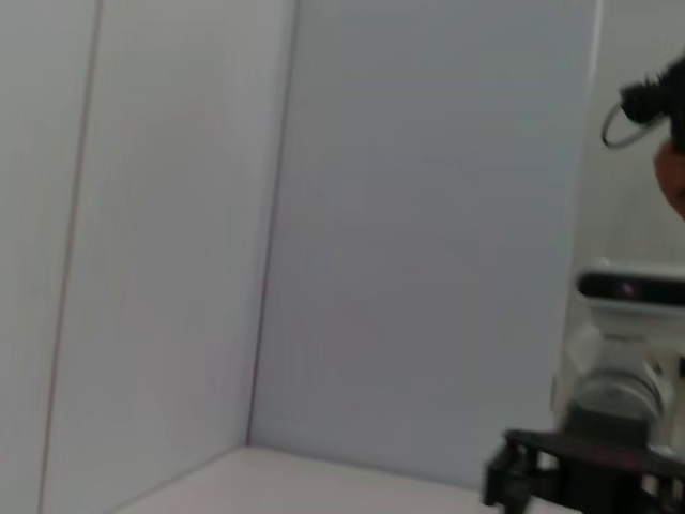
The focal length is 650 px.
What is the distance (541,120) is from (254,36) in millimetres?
354

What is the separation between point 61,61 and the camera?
49.8cm

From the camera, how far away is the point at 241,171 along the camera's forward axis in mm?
787

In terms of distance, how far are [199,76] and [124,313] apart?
25.5cm

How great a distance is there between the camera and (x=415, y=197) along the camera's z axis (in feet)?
2.71

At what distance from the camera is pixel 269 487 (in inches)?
29.43

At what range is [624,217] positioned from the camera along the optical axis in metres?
1.40

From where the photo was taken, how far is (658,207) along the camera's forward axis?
1.41 meters

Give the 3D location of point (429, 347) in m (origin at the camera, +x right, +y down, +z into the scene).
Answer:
(0.119, 0.110, 0.819)

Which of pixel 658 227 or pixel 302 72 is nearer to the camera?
pixel 302 72

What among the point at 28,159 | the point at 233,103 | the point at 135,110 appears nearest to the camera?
the point at 28,159

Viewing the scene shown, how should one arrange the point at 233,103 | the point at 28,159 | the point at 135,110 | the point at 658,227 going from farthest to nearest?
1. the point at 658,227
2. the point at 233,103
3. the point at 135,110
4. the point at 28,159

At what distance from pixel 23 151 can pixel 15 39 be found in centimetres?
7.7

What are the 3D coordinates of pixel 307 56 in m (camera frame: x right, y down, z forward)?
(-0.037, -0.273, 0.877)

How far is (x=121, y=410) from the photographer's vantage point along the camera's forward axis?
0.62 metres

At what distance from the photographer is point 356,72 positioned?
0.85 m

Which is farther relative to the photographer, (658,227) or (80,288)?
(658,227)

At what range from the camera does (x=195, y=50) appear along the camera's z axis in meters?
0.67

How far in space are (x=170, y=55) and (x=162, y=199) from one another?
13.8cm

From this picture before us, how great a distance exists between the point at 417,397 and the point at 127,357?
37.1 cm

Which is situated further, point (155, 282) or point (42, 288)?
point (155, 282)

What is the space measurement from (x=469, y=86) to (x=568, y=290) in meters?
0.28

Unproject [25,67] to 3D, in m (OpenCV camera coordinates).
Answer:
(-0.220, -0.136, 0.467)
